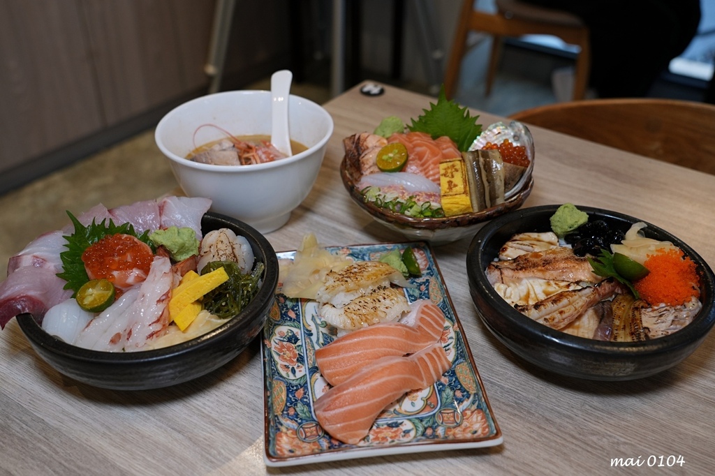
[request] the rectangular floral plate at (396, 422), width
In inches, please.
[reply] Roughly 5.8 in.
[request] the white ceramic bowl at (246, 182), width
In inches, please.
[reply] Roughly 5.8 in.
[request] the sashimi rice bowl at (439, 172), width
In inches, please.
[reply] Roughly 6.6 in.
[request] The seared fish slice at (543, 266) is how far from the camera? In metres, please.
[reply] Roughly 0.636 m.
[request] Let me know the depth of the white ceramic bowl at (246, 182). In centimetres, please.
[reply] Roughly 69.6 cm.
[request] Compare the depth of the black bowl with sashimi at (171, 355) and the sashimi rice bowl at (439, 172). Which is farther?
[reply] The sashimi rice bowl.
